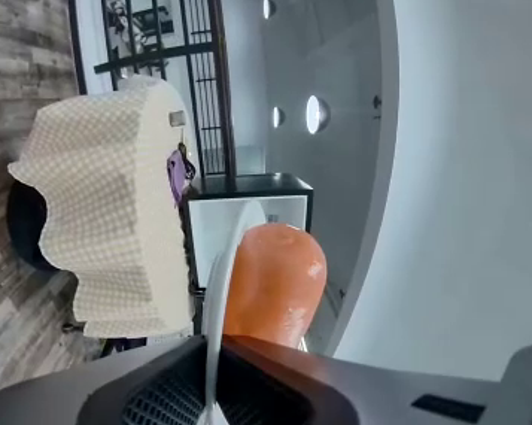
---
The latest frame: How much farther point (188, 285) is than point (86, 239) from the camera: 43.8 cm.
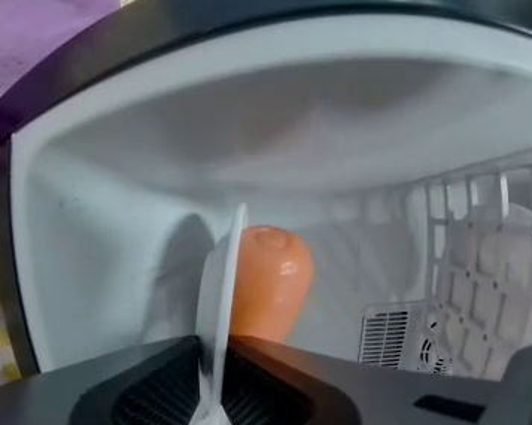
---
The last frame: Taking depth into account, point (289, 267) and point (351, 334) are 17.6 cm apart.
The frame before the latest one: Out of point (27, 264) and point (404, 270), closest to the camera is point (27, 264).
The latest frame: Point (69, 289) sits 4.8 cm from the camera.
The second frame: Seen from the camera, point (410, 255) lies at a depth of 21.7 cm.
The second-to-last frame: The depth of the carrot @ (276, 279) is 9.8 cm.
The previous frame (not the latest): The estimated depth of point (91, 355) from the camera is 94.8 cm.
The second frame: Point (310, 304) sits 22.4 cm from the camera.
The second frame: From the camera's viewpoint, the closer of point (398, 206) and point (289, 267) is point (289, 267).
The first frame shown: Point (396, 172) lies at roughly 160.6 cm from the camera.
